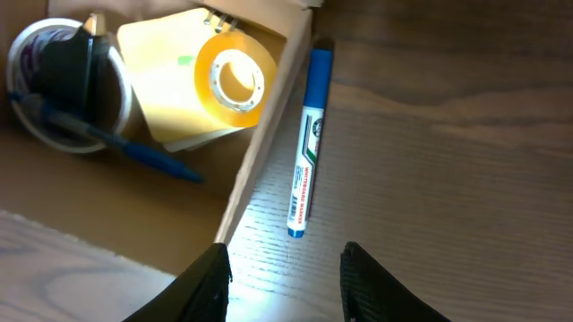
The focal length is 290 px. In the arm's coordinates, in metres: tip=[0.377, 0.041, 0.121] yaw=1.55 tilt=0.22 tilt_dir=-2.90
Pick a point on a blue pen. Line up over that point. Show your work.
Blue pen: pixel (320, 55)
Going straight down, the gripper lands at: (294, 172)
Error right in the picture ≈ 0.016 m
Error up in the picture ≈ 0.081 m
Picture right, in the arm's axes = (cos(yaw), sin(yaw)) = (cos(1.55), sin(1.55)) = (0.021, 1.000)
Picture up, in the arm's axes = (-sin(yaw), cos(yaw)) = (-1.000, 0.021)
Move = error right × picture right + error up × picture up = 0.016 × (0.021, 1.000) + 0.081 × (-1.000, 0.021) = (-0.081, 0.018) m
Goal = tip + move = (0.377, 0.041) + (-0.081, 0.018) = (0.296, 0.059) m
Length of the move = √((-0.081)² + 0.018²) = 0.083 m
Lined up before the move (within 0.02 m)? 0.083 ≥ 0.02, so no
